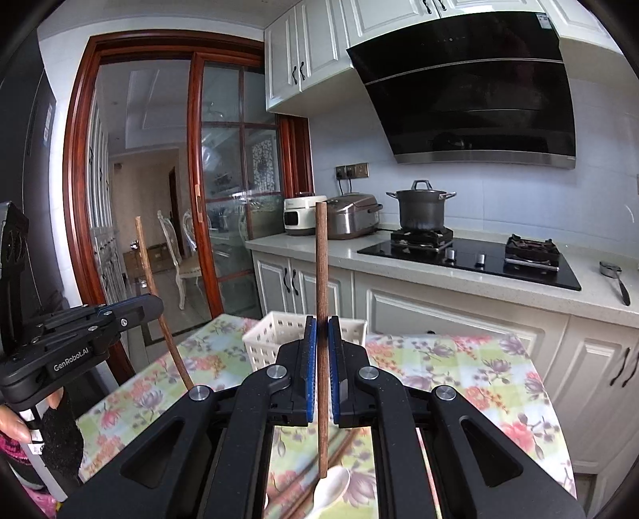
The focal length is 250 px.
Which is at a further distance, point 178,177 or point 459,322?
point 178,177

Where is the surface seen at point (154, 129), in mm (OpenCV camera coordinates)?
(-3100, -2508, 3292)

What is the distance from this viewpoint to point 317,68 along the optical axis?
3.211 ft

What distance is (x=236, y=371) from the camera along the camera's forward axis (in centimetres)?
44.6

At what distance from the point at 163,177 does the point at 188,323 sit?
14.013ft

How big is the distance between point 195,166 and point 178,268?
1.54 metres

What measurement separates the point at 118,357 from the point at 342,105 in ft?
6.76

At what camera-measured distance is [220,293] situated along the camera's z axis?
1518 mm

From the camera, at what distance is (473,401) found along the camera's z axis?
0.30 meters

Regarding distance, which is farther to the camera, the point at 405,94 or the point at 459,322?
the point at 405,94

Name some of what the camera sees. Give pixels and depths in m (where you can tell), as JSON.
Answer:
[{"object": "white slotted basket", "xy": [272, 333], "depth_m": 0.365}, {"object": "white spoon", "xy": [332, 485]}]

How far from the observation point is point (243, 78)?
1.32m

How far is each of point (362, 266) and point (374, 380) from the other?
0.77 metres

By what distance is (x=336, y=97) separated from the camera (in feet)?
3.97

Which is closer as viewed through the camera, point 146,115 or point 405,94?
point 405,94

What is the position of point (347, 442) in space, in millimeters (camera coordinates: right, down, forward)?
(36, 245, 273)

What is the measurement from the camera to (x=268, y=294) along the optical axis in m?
1.41

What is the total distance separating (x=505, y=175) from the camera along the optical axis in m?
0.84
